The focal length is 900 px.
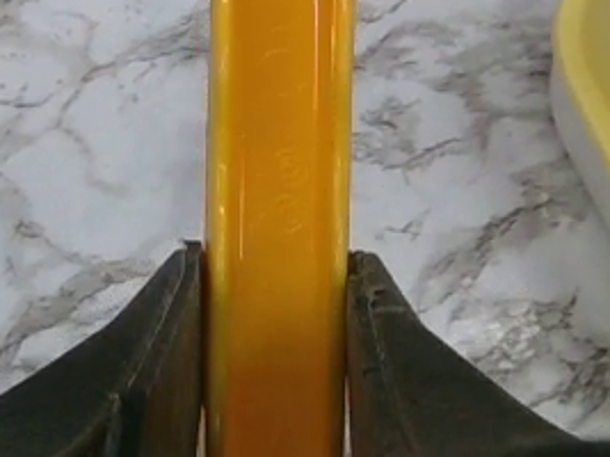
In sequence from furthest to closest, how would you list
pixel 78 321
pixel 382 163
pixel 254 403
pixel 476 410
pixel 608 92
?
pixel 382 163 → pixel 78 321 → pixel 608 92 → pixel 254 403 → pixel 476 410

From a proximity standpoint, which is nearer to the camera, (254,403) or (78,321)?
(254,403)

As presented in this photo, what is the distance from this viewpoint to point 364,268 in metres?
0.14

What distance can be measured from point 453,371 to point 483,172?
1.349 ft

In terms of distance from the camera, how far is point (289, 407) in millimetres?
130

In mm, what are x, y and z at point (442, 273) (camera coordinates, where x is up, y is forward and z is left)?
(-23, 478, -73)

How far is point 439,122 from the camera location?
500 mm

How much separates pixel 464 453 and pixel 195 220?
0.41m

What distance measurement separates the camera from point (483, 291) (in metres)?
0.48

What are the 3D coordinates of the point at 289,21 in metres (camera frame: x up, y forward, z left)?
(0.030, 0.130, 0.002)

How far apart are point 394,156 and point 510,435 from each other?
0.42 metres

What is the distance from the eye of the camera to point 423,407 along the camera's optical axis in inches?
3.33

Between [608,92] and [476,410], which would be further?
[608,92]

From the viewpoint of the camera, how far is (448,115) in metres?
0.50

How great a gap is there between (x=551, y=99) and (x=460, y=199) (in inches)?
2.92

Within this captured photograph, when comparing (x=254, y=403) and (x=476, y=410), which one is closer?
(x=476, y=410)

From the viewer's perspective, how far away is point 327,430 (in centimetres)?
13.0

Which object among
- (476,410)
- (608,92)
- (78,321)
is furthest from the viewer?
(78,321)

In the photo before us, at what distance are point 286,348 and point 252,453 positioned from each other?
0.01 meters

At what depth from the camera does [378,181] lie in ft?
1.60

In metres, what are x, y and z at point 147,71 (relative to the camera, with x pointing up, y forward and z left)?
(0.087, 0.491, 0.087)

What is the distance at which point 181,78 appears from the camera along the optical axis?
493 millimetres

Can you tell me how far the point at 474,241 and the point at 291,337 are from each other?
36.7 centimetres
